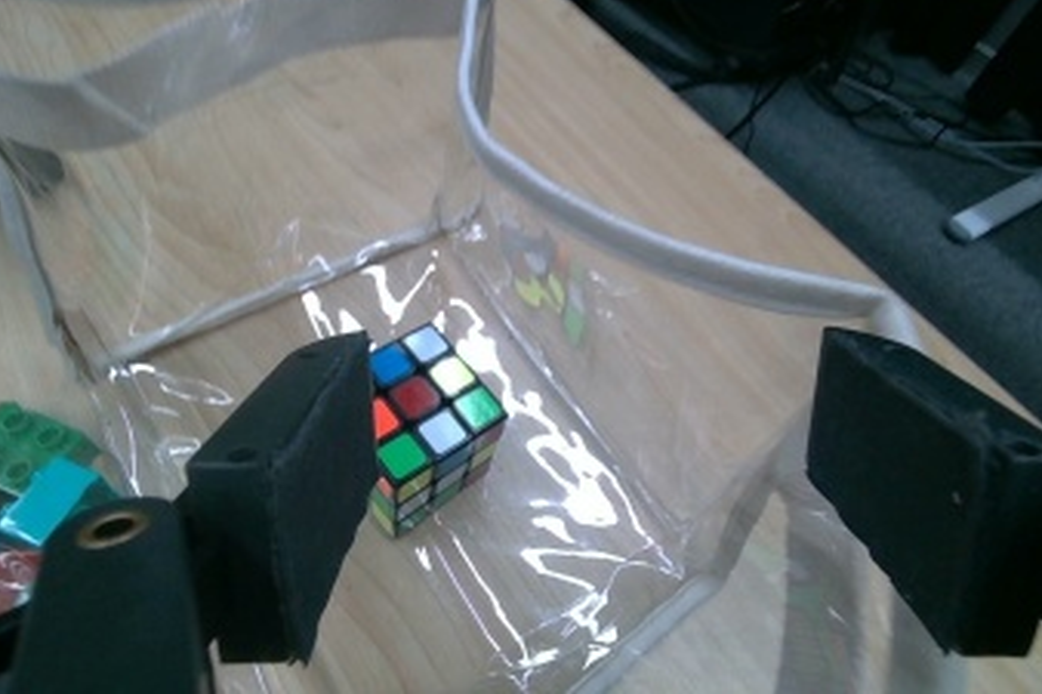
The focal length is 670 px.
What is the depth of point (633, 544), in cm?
30.8
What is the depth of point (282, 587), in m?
0.065
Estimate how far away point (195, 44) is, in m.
0.203
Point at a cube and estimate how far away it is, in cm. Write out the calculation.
Location: (439, 411)
Edge pixels: (437, 331), (437, 507)
Span in the image = 507 - 331 = 176 px
Real span ≈ 7.5 cm
Distance from the camera = focal length × real span / span in the image = 670 × 7.5 / 176 = 28.6 cm
